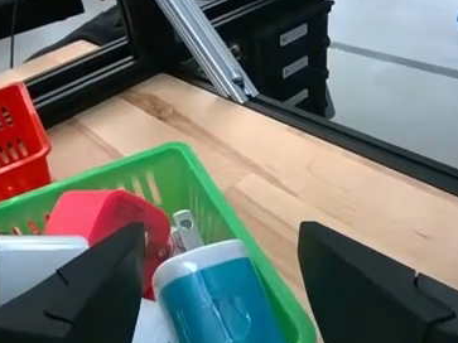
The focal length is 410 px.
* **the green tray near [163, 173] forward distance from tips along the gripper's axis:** 3 inches
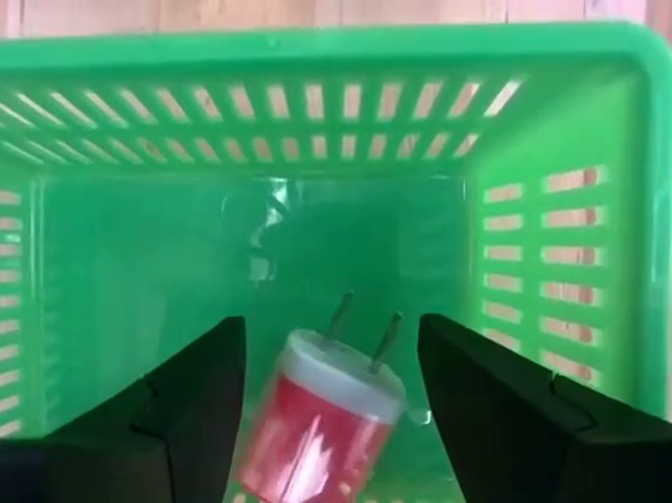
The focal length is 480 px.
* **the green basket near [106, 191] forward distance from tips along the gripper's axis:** 2 inches
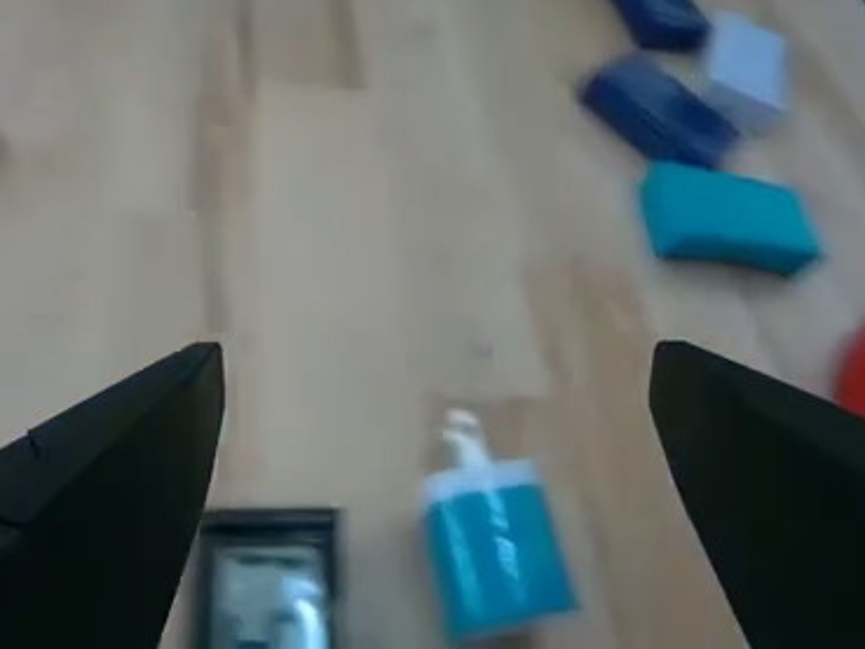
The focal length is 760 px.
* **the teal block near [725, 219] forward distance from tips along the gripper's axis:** 6 inches
